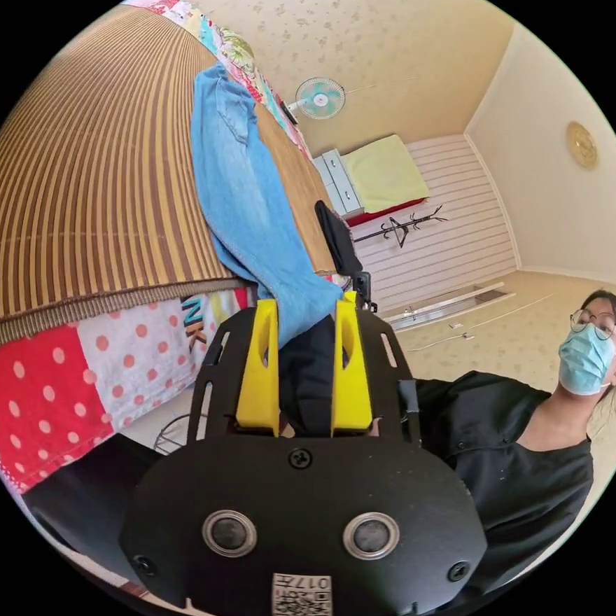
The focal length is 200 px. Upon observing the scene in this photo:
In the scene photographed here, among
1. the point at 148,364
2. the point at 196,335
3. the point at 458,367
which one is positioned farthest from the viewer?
the point at 458,367

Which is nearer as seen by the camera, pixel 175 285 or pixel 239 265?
pixel 175 285

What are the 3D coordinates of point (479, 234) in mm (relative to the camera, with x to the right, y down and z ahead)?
(2410, -1034, 2047)

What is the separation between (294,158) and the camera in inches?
32.76

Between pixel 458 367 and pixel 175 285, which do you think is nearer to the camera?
pixel 175 285

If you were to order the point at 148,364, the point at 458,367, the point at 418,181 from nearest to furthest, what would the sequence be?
the point at 148,364 → the point at 458,367 → the point at 418,181

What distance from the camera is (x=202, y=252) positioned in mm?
200

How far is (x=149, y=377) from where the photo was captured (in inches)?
5.19

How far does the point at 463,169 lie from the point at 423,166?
633 millimetres

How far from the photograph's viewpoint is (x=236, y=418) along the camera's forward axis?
0.063 meters

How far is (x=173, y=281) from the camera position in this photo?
15.7 centimetres

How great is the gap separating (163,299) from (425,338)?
1.979m

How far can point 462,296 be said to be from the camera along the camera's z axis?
6.183ft

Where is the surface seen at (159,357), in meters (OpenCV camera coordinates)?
(-0.131, 0.043, 0.142)

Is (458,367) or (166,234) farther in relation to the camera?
(458,367)

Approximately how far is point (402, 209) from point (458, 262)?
3.508 ft

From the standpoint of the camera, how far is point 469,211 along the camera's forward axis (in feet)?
6.615

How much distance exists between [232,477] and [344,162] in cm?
285.6

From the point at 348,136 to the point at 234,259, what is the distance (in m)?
2.582

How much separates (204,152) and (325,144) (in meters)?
2.411

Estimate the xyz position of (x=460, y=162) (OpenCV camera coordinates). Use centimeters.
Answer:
(219.9, -209.3, 184.7)

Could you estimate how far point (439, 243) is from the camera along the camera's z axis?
2.273 m

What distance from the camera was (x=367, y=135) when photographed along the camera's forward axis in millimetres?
1829
